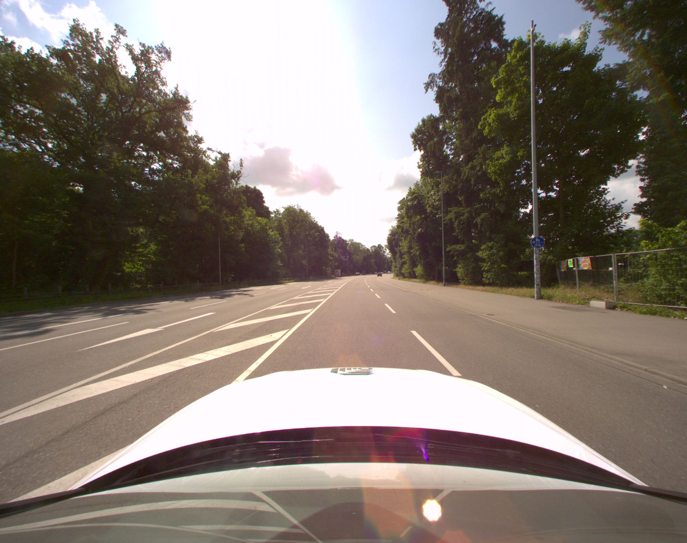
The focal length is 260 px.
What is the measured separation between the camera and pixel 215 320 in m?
8.18

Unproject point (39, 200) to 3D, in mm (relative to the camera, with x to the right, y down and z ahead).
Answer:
(-18597, -4135, 15489)

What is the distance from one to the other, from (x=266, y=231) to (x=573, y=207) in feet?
134

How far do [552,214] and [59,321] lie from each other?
81.3 feet

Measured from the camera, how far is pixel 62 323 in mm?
8106

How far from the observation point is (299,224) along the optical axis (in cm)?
6465

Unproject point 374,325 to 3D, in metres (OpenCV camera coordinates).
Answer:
(0.74, 1.58, 7.43)

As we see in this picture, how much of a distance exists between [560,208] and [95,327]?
77.9 ft

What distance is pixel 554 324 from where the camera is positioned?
7238 mm

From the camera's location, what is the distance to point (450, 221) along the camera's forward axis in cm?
2995

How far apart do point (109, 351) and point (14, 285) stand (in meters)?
20.6

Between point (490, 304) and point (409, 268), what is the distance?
43.4 meters

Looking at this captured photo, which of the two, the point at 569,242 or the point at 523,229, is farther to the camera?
the point at 523,229

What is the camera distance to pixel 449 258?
29.6m

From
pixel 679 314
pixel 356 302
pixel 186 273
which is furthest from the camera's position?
pixel 186 273

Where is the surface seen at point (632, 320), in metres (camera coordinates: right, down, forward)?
(8.13, 1.44, 7.35)

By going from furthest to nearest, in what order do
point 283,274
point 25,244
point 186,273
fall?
1. point 283,274
2. point 186,273
3. point 25,244

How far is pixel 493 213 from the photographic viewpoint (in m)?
21.4

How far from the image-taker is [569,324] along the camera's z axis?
7.13 m

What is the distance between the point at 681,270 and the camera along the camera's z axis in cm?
781

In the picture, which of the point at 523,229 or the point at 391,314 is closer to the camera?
the point at 391,314

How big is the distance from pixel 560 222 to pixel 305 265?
53879 millimetres
